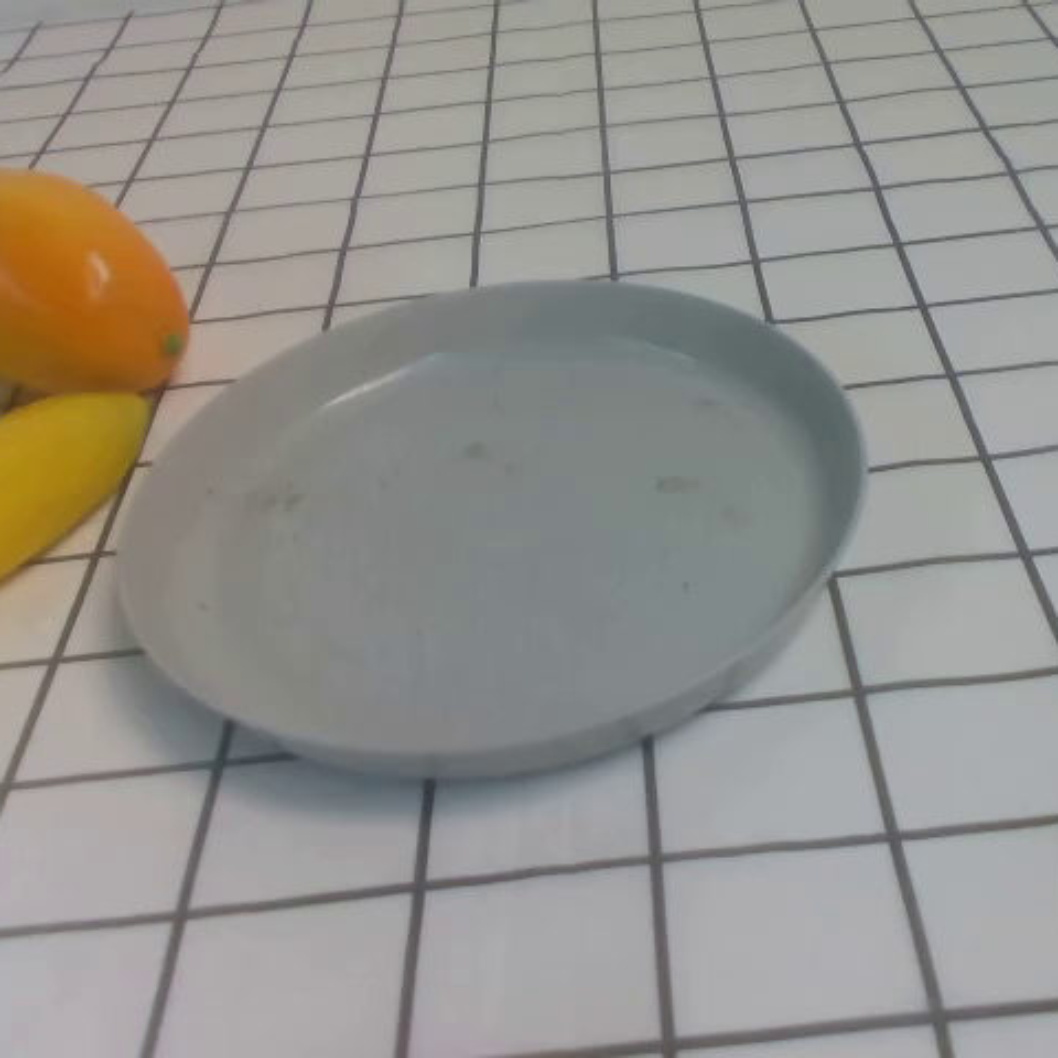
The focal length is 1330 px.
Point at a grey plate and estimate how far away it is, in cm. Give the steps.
Pixel: (494, 519)
Edge pixels: (117, 585), (864, 478)
Size in the image = √((864 - 117)² + (585 - 478)²) = 755 px
Physical size ≈ 19.0 cm
Depth = focal length · physical size / size in the image = 1330 · 19.0 / 755 = 33.5 cm
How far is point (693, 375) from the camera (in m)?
0.398
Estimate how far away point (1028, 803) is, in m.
0.282
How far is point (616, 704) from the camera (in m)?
0.307
